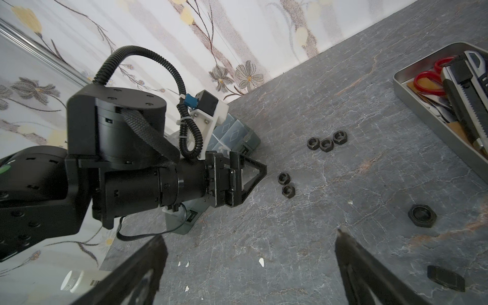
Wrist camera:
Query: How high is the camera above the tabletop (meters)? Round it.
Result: 0.28
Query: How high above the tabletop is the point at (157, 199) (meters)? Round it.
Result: 0.19
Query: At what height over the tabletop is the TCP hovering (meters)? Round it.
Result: 0.19
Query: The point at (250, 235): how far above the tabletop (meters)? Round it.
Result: 0.00
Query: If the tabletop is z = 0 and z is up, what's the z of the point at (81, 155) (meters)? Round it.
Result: 0.27
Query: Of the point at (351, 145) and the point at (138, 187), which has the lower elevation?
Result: point at (351, 145)
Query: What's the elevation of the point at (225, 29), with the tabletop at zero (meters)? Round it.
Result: 0.18
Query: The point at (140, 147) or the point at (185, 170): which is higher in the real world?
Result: point at (140, 147)
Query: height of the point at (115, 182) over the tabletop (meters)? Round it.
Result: 0.23
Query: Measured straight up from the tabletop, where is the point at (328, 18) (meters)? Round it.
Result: 0.05
